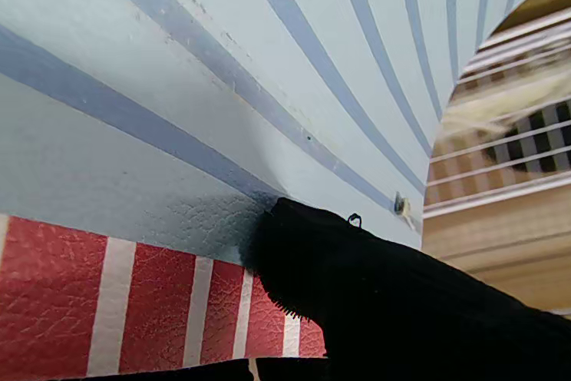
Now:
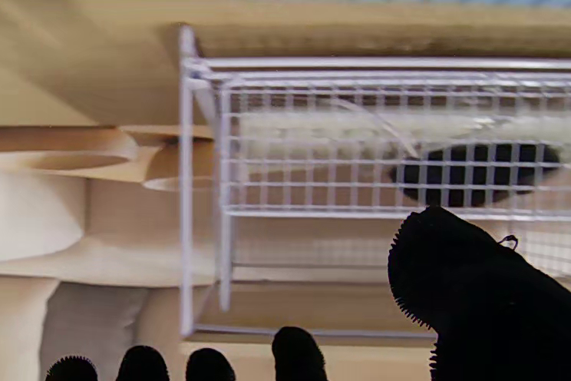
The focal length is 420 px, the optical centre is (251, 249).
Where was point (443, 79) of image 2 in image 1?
[496, 57]
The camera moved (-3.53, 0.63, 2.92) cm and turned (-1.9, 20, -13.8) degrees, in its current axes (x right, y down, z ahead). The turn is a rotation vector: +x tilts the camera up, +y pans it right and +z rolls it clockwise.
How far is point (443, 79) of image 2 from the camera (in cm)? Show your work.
Same point in image 1: (496, 57)
Lens distortion: small
Without the rotation = (496, 57) rotated by (1.9, -20, 13.8) degrees = (364, 108)
Shift in x = 364 - 443 = -79 px
Pixels from centre = 364 - 251 = 113 px
Depth = (focal length × move right - pixels from centre × move ahead) / shift = (420 × (-3.53) - 113 × 2.92) / (-79) = (-1482.6 - 329.96) / (-79) = -1812.56 / (-79) = 22.9 cm
